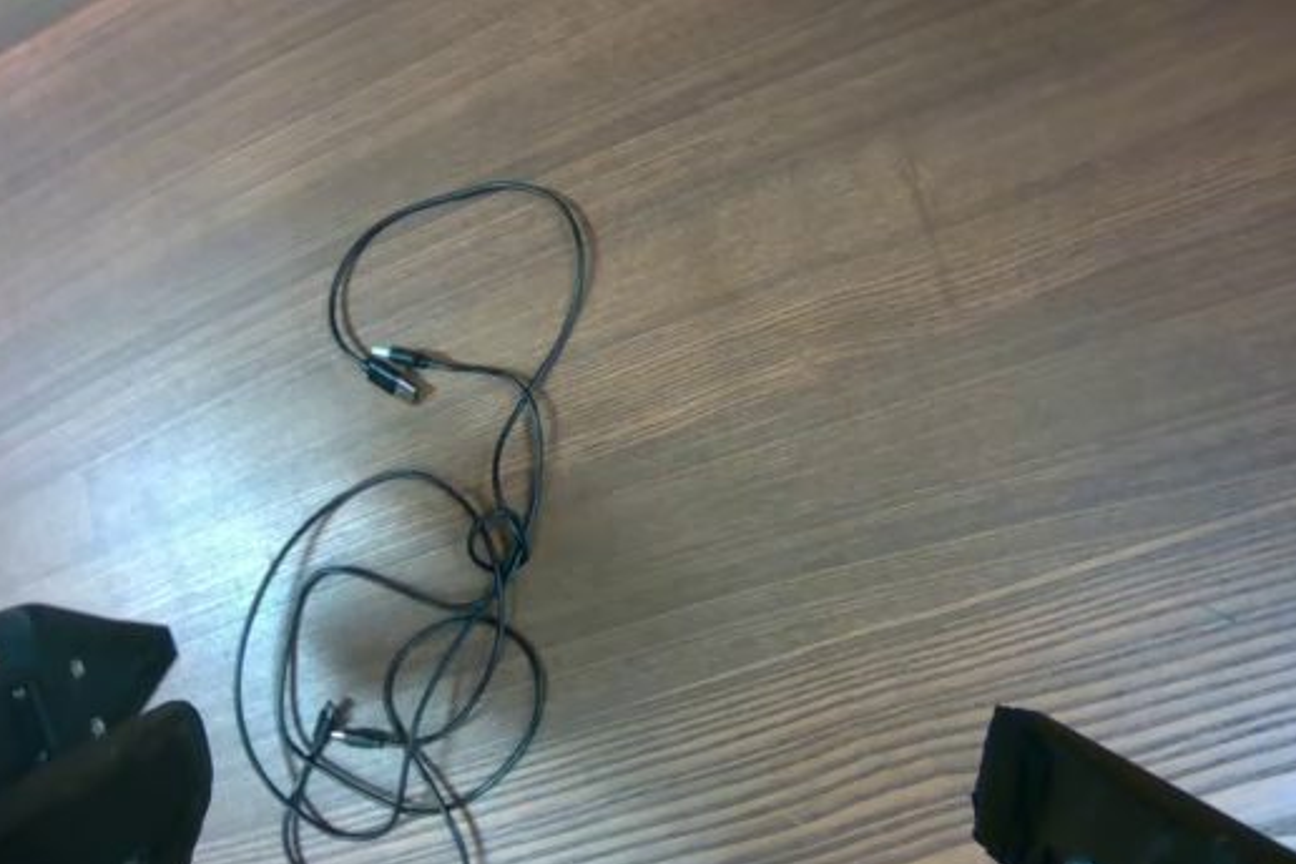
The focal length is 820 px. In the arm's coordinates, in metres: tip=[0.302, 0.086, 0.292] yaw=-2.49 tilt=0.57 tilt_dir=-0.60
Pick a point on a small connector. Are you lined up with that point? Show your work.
Small connector: pixel (388, 378)
Where the gripper would land: (728, 590)
Offset right in the image ~ -0.179 m
Offset up in the image ~ 0.107 m
Image right, in the arm's axes = (cos(yaw), sin(yaw)) = (cos(-2.49), sin(-2.49)) = (-0.795, -0.606)
Image up, in the arm's axes = (-sin(yaw), cos(yaw)) = (0.606, -0.795)
Move = offset right * image right + offset up * image up = -0.179 * (-0.795, -0.606) + 0.107 * (0.606, -0.795) = (0.207, 0.023) m
Goal = tip + move = (0.302, 0.086) + (0.207, 0.023) = (0.509, 0.109) m
Length of the move = sqrt(0.207**2 + 0.023**2) = 0.208 m
Lined up (within 0.02 m)? 0.208 >= 0.02, so no
